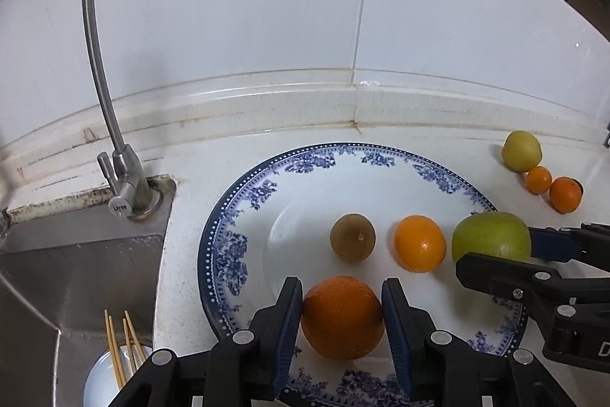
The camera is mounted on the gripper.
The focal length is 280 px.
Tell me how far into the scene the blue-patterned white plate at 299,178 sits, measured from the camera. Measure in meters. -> Maybe 0.213 m.
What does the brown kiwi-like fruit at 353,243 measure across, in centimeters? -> Probably around 2.8 cm.
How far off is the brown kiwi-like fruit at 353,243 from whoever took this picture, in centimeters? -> That's 15.7 cm.
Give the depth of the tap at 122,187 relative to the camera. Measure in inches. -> I'd estimate 6.5 in.
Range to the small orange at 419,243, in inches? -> About 6.1 in from the camera.
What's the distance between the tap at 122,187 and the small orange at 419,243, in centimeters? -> About 21.4 cm.
